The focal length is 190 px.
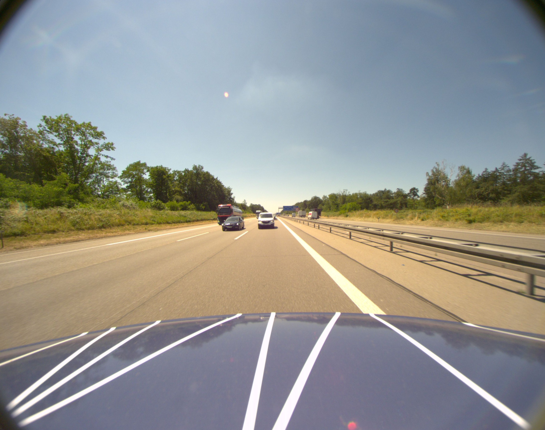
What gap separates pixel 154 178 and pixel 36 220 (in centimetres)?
7015

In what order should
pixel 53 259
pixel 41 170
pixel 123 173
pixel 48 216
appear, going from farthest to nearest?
1. pixel 123 173
2. pixel 41 170
3. pixel 48 216
4. pixel 53 259

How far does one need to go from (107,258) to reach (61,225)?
1148 centimetres

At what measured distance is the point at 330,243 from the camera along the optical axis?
1045cm

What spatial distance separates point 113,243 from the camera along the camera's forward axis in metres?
13.6

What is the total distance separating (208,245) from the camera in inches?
419

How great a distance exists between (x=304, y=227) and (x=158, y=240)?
48.1 feet

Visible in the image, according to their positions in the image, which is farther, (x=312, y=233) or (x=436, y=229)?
(x=436, y=229)

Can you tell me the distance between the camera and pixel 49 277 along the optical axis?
5.67 meters

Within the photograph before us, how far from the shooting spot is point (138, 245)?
38.2ft

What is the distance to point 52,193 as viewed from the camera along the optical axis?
2076cm

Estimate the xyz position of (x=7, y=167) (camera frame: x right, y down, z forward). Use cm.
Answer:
(-4243, -798, 3052)

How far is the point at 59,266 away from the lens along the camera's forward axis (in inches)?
277

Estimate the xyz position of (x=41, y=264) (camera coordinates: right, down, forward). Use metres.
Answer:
(-9.09, 1.86, 7.48)

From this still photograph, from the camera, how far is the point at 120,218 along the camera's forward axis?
20.5 meters

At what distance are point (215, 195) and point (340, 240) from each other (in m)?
67.1

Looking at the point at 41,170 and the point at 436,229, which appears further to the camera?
the point at 41,170

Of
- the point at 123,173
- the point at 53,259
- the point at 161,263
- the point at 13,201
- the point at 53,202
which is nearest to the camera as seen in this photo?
the point at 161,263

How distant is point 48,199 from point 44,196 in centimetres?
283

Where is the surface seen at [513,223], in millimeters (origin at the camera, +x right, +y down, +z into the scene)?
(25010, 693, 19939)

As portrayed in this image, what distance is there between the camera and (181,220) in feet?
107

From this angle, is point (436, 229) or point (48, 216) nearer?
point (48, 216)

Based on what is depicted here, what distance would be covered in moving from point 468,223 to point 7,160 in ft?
226
